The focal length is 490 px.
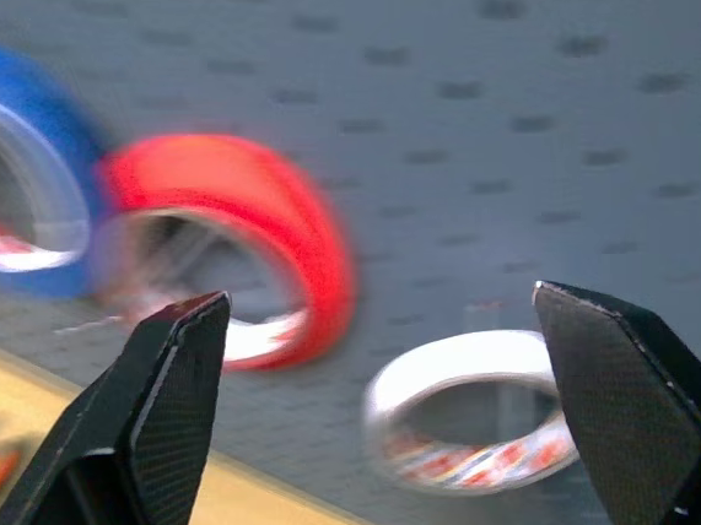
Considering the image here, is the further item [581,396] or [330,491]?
[330,491]

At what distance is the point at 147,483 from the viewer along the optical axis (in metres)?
0.062

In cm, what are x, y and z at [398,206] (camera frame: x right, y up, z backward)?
(1.8, 2.1, -18.2)

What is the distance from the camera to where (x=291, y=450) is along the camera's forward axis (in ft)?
1.069

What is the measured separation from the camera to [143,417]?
62mm

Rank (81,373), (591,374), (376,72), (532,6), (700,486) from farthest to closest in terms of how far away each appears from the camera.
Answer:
(81,373) → (376,72) → (532,6) → (591,374) → (700,486)

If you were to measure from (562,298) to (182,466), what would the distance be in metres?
0.076

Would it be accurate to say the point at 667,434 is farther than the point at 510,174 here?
No

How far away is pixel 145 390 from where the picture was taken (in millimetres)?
64

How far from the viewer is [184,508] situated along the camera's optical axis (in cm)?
7.5

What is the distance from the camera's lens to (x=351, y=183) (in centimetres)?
17.9

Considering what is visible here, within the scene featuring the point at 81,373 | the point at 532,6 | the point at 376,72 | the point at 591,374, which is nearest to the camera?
the point at 591,374

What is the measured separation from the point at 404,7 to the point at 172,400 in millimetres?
125

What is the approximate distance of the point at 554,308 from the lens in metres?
0.101

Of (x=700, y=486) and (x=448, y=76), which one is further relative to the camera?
(x=448, y=76)

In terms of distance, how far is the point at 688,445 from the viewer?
6.2 cm

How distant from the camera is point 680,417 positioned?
63 millimetres

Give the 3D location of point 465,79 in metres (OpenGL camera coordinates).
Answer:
(0.035, 0.057, -0.150)

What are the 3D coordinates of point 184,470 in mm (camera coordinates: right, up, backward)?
(-26, -33, -74)

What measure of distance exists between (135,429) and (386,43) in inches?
5.15
